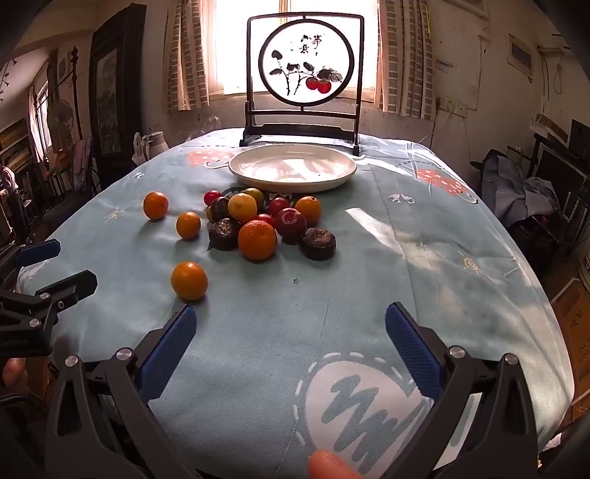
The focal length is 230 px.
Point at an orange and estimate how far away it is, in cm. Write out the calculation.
Location: (257, 237)
Edge pixels: (257, 220), (257, 260)
Apparent size = 260 - 220 = 40 px
Actual size ~ 4.4 cm
Distance from the camera = focal length * actual size / apparent size = 230 * 4.4 / 40 = 25.3 cm
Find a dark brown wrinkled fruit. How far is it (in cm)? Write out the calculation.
Location: (318, 243)
Edge pixels: (299, 244), (335, 244)
Apparent size = 335 - 299 = 36 px
Actual size ~ 4.1 cm
Distance from the camera = focal length * actual size / apparent size = 230 * 4.1 / 36 = 26.2 cm
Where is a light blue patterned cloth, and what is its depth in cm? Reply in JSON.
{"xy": [291, 364], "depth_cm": 14.9}
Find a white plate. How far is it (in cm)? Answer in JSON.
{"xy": [287, 167], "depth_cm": 47.3}
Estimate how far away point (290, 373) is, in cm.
14.2
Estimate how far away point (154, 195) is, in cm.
31.0
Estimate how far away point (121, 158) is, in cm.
127.5
